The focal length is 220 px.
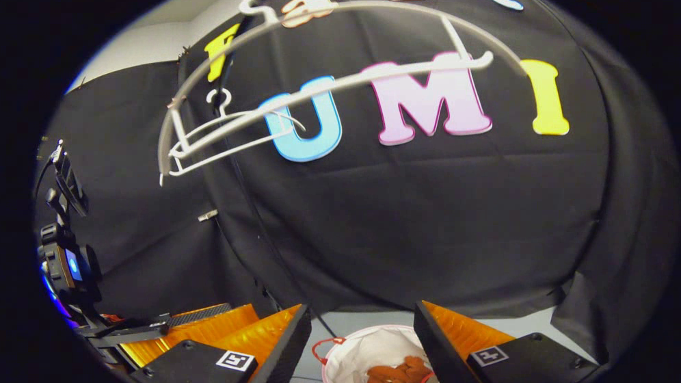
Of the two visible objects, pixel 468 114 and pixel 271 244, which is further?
pixel 271 244

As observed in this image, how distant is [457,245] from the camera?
26.13 inches

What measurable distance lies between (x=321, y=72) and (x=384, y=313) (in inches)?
48.33

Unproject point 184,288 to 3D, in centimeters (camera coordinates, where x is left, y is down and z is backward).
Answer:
(82.0, 52.5, -78.5)

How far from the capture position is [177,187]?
0.779m

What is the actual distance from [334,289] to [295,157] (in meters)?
0.739

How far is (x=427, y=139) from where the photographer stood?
1.913 ft

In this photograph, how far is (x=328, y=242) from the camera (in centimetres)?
86.9

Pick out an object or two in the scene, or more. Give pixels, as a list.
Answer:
- laundry hamper [356, 355]
- pale floor [534, 324]

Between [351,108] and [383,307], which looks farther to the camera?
[383,307]

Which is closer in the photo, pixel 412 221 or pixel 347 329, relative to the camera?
pixel 412 221

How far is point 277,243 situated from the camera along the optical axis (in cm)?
97.4

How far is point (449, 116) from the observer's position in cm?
52.9

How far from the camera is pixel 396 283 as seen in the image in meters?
0.825

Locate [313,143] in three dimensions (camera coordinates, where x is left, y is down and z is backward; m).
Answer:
(0.093, -0.183, -0.718)

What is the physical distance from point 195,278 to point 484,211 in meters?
1.296

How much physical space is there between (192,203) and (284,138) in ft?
1.841

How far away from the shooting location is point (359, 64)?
0.559 m
